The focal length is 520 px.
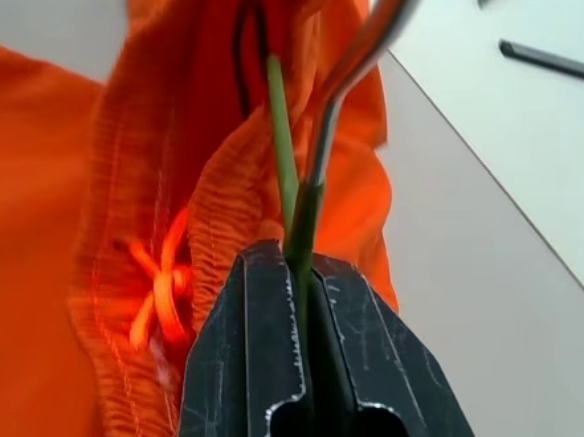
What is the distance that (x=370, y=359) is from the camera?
0.211 feet

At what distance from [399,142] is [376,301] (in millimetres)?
254

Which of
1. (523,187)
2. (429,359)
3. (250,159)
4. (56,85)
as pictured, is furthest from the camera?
(523,187)

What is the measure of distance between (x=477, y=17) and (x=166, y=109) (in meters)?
0.393

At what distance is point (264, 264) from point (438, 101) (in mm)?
304

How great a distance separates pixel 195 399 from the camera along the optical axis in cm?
5.9

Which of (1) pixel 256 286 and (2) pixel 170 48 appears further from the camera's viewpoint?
(2) pixel 170 48

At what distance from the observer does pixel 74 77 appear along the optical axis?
0.237 meters

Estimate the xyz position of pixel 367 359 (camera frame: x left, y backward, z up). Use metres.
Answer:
(-0.009, -0.064, -0.017)

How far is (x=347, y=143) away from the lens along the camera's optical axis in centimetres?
23.1

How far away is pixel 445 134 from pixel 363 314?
289 mm

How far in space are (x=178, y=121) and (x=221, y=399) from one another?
0.283 ft

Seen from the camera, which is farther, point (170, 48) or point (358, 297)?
point (170, 48)

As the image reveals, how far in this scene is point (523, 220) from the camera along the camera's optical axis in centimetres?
31.4

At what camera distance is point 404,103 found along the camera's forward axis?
34.1cm

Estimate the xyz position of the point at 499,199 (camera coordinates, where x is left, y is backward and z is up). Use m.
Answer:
(-0.122, -0.318, 0.011)

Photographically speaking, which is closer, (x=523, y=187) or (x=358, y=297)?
(x=358, y=297)

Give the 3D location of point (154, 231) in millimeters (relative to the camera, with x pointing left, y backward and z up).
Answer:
(34, -128, -3)

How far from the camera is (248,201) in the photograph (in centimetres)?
11.8

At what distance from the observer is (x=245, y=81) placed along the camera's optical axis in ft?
0.421

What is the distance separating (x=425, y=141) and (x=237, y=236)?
0.771 feet

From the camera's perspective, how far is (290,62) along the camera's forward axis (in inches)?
4.72

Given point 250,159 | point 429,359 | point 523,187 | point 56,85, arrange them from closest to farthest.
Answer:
point 429,359
point 250,159
point 56,85
point 523,187
